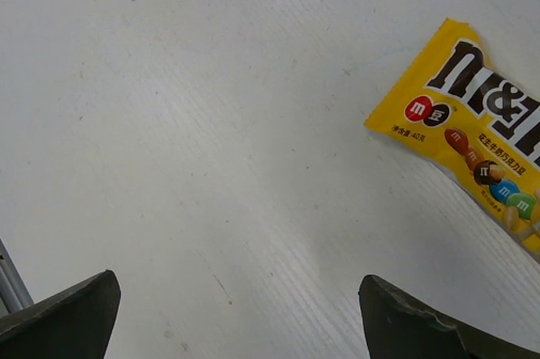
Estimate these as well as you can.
How far must you still advance to be level with the yellow candy packet at (498, 152)?
A) 6.8 centimetres
B) 3.2 centimetres
C) 1.5 centimetres
D) 14.7 centimetres
A)
Can you see if the yellow candy packet at (498, 152) is left of the fingertips?
A) No
B) Yes
A)
